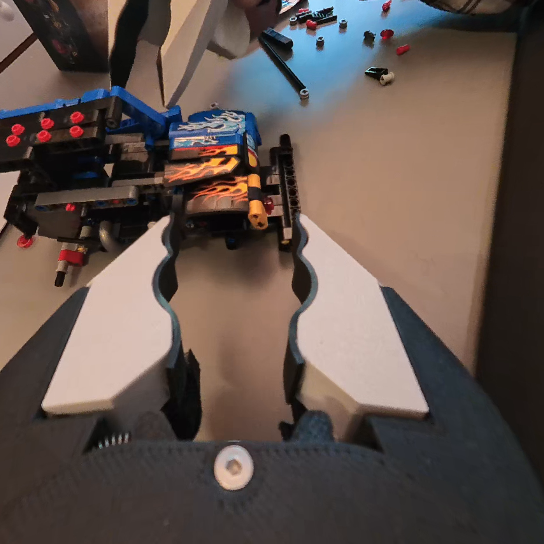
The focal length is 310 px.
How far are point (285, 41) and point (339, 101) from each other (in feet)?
0.29

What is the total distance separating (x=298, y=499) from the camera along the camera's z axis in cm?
4.9

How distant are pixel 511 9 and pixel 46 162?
38.1 centimetres

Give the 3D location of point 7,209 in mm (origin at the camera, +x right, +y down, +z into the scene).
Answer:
(-145, -34, 152)

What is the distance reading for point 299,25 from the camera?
0.30 m

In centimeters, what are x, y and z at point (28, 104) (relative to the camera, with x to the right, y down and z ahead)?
(-25.4, -17.5, 28.5)

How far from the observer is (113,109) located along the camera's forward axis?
0.13 metres

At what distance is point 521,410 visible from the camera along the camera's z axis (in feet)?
0.47

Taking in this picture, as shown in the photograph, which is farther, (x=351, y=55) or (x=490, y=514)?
(x=351, y=55)

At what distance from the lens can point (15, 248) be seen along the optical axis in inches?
8.37

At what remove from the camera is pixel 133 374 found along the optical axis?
6.5cm

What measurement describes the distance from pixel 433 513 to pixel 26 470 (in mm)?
63

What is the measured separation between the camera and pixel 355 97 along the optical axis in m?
0.25

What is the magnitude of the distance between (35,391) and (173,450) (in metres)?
0.03

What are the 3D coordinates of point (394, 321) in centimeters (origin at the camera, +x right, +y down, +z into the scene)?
(3.0, 1.2, 8.6)

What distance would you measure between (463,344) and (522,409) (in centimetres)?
3.4

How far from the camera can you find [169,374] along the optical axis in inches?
2.77

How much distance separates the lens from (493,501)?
0.06m

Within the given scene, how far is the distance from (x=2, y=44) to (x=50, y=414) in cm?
52.6
